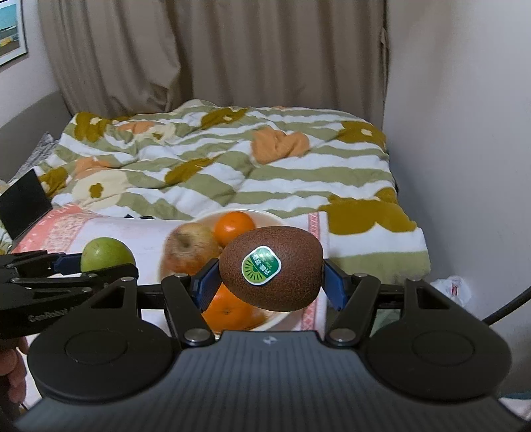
[request] Is the width of the brown kiwi over 0.04 metres? Return a boolean.
[reply] true
[request] If the gripper picked up the brown kiwi, would it bring it closer to the camera or farther from the camera to place it at the reddish apple?
[reply] farther
